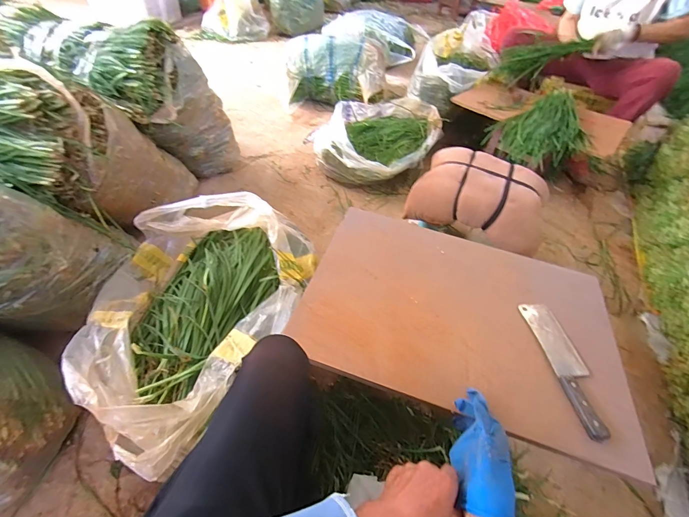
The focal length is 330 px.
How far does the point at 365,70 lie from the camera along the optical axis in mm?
1769

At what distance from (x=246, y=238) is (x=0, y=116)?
20.50 inches

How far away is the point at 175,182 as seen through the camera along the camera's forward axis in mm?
1080

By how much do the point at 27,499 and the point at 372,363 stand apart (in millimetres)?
731

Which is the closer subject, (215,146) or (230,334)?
(230,334)

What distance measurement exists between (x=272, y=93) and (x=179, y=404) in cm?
206.1

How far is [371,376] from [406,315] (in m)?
0.142

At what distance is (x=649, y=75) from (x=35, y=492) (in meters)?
2.319

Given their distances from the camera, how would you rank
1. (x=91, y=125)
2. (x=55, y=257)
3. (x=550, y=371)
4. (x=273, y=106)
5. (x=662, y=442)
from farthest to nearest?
(x=273, y=106)
(x=662, y=442)
(x=91, y=125)
(x=55, y=257)
(x=550, y=371)

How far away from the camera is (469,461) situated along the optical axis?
0.408m

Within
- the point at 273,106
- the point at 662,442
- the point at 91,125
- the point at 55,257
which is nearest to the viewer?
the point at 55,257

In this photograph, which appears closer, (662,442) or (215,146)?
(662,442)

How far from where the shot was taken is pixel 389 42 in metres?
2.221

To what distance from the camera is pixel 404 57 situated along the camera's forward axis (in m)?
2.405

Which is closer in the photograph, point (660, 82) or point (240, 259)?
point (240, 259)

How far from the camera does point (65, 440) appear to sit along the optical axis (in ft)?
2.314

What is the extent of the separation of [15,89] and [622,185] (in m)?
2.254

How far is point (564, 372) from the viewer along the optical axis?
0.584 m

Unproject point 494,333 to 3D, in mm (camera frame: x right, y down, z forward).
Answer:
(289, 144, 635)

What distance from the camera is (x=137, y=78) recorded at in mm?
900

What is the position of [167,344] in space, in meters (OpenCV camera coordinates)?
(-0.328, 0.159, 0.613)

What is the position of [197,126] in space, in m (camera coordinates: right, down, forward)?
(-0.523, -0.469, 1.173)

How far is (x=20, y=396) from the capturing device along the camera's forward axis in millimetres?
606
